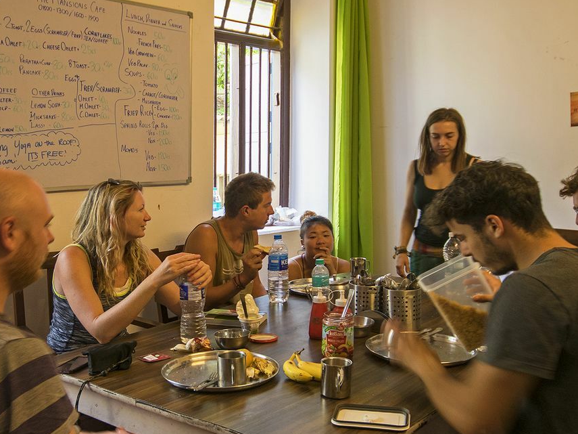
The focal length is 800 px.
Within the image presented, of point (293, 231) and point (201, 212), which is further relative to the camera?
point (293, 231)

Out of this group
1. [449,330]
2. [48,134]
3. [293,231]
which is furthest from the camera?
[293,231]

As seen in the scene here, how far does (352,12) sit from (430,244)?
1.79 m

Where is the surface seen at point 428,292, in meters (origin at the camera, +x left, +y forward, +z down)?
(-0.32, 1.85, 0.17)

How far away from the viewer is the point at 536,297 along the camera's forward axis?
4.91 feet

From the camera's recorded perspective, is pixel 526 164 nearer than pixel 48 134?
No

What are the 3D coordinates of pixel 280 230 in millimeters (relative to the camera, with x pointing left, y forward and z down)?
(62, 5009, 91)

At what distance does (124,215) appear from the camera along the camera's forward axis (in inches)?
103

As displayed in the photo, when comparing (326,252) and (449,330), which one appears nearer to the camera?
(449,330)

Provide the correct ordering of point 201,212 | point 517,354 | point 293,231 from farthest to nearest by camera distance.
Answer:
point 293,231 > point 201,212 > point 517,354

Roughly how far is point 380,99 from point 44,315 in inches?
111

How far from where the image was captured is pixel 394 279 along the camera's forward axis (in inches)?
111

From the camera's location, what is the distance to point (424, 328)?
8.54 feet

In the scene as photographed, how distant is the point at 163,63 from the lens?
398 cm

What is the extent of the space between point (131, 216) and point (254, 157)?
8.90 feet

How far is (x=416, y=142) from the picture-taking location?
202 inches

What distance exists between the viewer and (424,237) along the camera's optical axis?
4.10 meters

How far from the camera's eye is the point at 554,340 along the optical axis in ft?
4.83

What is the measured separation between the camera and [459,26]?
494cm

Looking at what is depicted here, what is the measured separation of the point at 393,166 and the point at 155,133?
187 centimetres

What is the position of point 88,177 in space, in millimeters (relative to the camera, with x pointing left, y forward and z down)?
(908, 3578, -179)

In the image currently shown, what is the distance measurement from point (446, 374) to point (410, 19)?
12.7 ft

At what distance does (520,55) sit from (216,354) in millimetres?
3260
